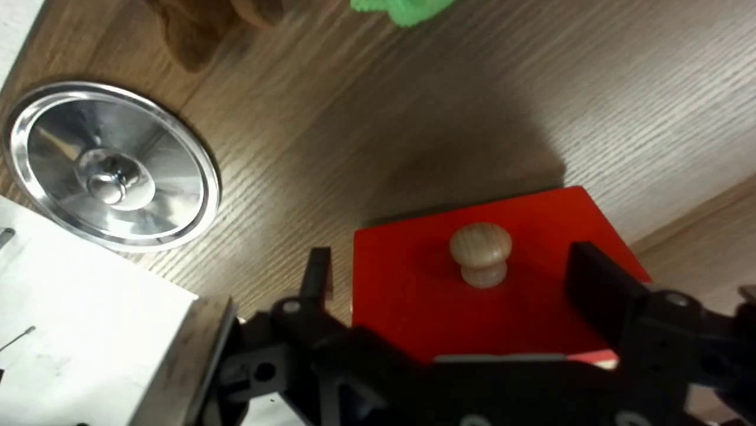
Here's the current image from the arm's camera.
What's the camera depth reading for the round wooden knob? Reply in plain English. Judging by eye, the round wooden knob is 16.7 cm from the camera.
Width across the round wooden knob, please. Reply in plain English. The width across the round wooden knob works out to 2.3 cm.
